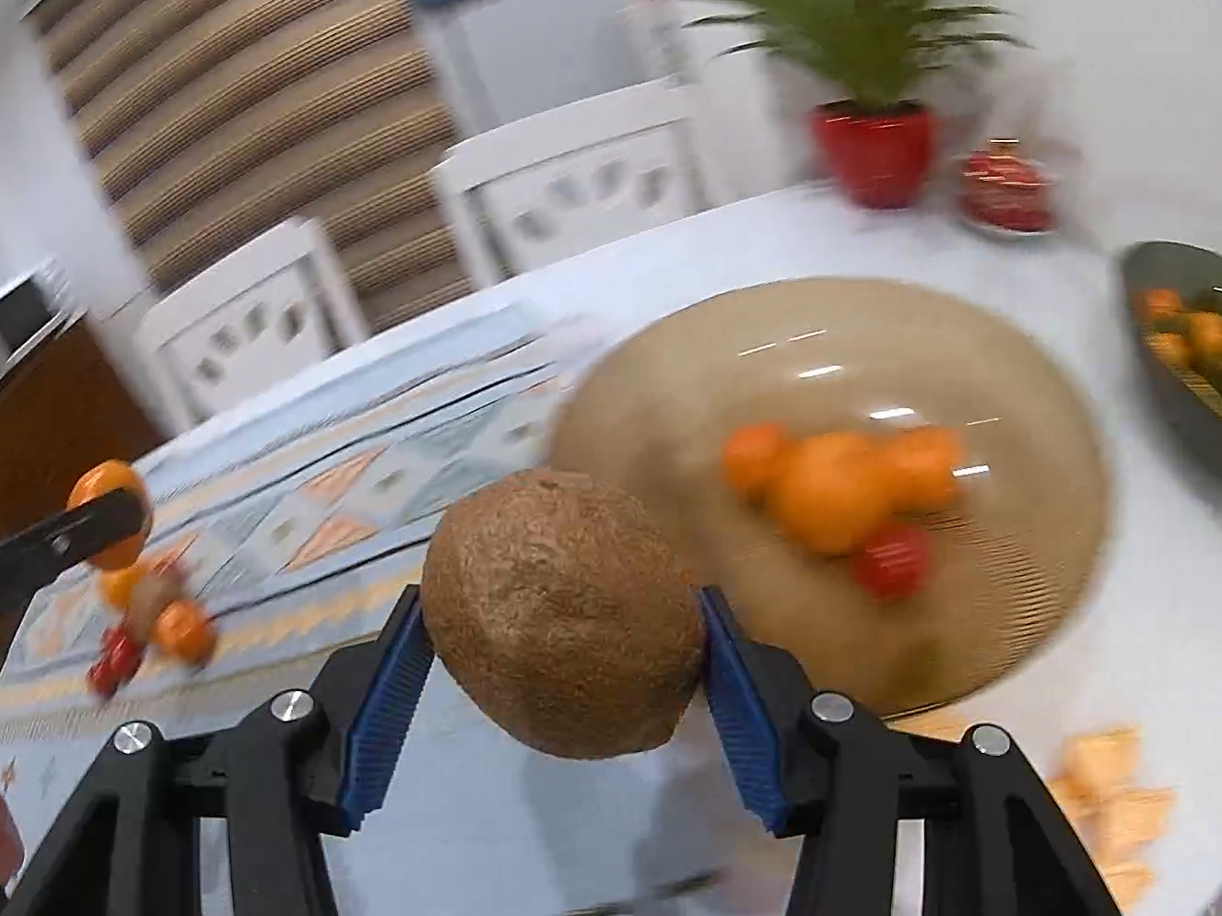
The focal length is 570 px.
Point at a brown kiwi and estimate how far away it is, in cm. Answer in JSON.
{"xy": [557, 602], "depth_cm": 9.2}
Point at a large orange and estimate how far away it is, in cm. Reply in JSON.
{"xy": [828, 498], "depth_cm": 23.4}
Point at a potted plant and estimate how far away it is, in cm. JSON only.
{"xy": [884, 19], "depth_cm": 36.4}
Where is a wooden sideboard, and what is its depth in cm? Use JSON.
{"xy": [90, 427], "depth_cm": 137.8}
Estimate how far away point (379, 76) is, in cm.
141.9
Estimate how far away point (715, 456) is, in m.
0.323
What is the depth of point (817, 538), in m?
0.240
